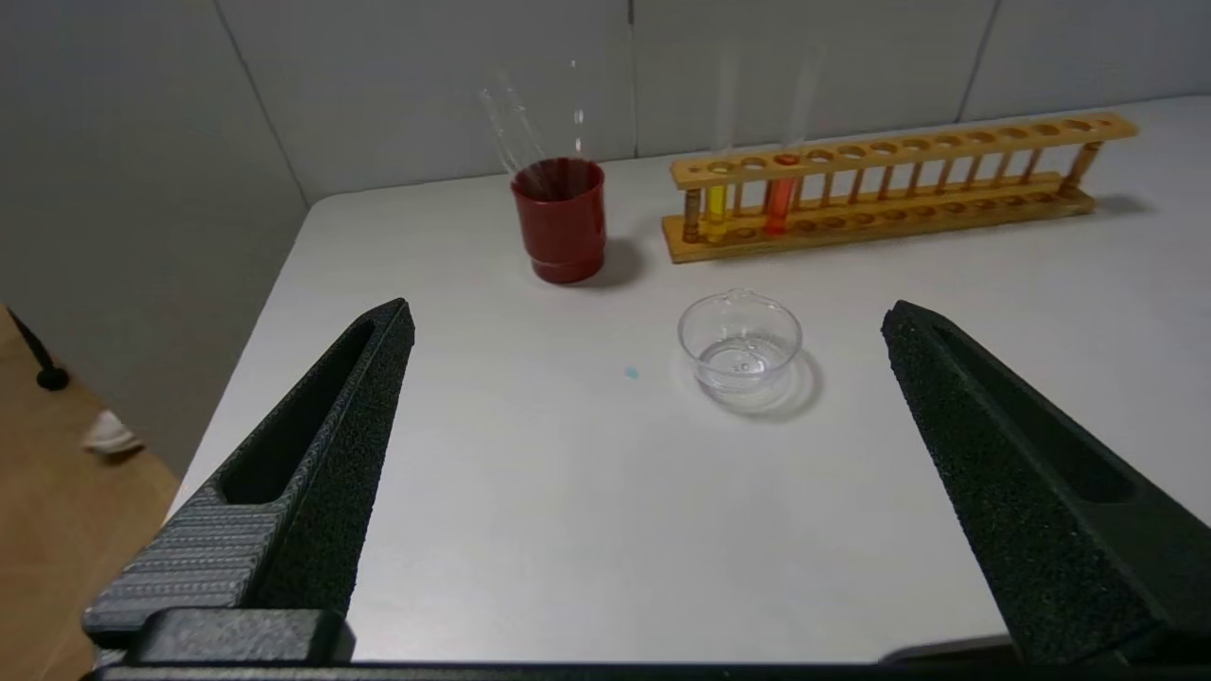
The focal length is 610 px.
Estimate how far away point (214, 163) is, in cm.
69.6
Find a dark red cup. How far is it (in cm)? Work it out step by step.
Position in the image: (561, 183)
Opposite edges: (556, 159), (561, 283)
Span in pixels = sqrt((561 - 556)^2 + (283 - 159)^2) = 124 px
Physical span ≈ 11.4 cm
Depth = focal length * physical span / span in pixels = 610 * 11.4 / 124 = 56.1 cm
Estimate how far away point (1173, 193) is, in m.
0.597
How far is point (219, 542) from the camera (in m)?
0.071
